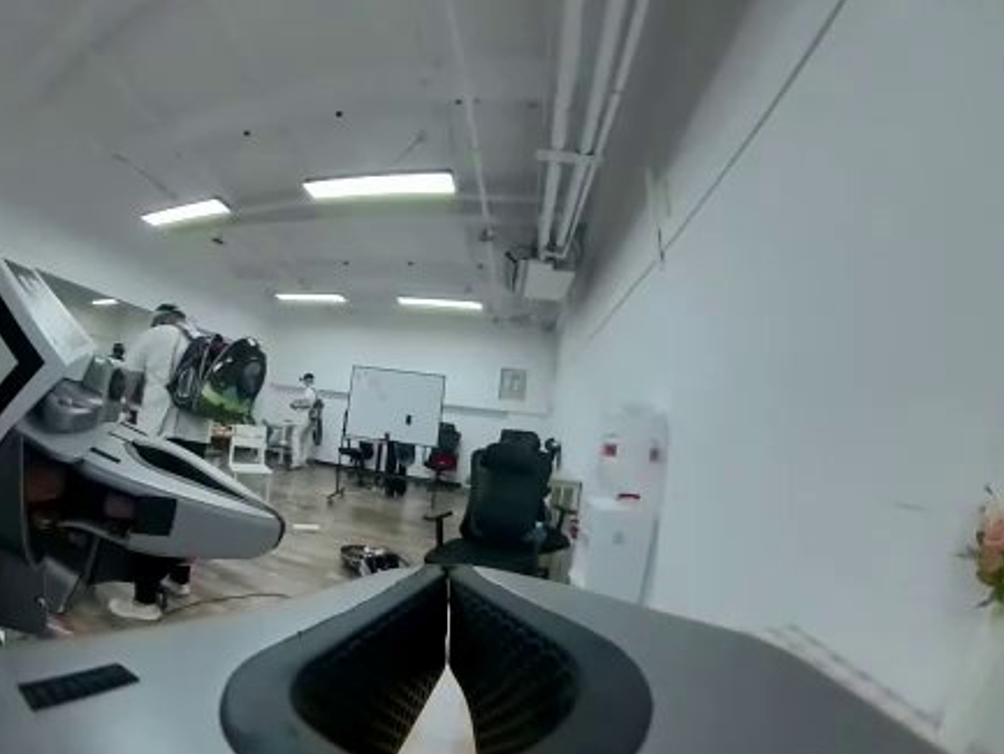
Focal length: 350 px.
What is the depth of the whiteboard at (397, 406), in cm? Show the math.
Physical size ≈ 111.2 cm
Opposite edges: (351, 401), (441, 411)
Size in the image = √((441 - 351)² + (411 - 401)²) = 91 px
Depth = focal length · physical size / size in the image = 350 · 111.2 / 91 = 427.7 cm
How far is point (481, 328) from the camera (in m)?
4.925
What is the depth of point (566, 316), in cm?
438.1
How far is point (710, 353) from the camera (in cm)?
114.7
